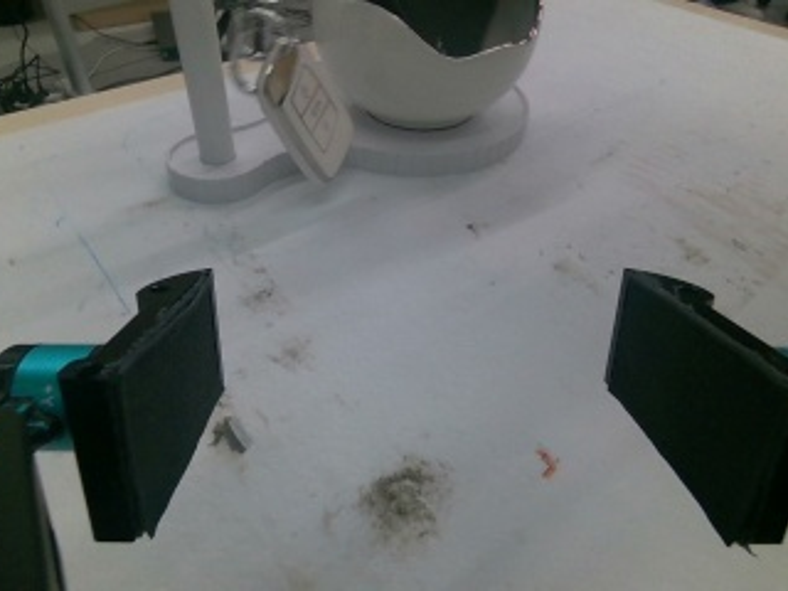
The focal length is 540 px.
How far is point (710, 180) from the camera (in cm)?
33.2
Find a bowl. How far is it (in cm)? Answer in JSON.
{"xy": [422, 60], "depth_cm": 27.6}
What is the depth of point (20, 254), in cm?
25.8
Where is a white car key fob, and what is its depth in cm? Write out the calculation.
Location: (299, 99)
Endpoints: (271, 54), (341, 164)
Size in pixels = sqrt((341 - 271)**2 + (164 - 54)**2) = 130 px
True size ~ 6.8 cm
Distance = focal length * true size / size in pixels = 540 * 6.8 / 130 = 28.2 cm
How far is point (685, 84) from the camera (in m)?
0.439
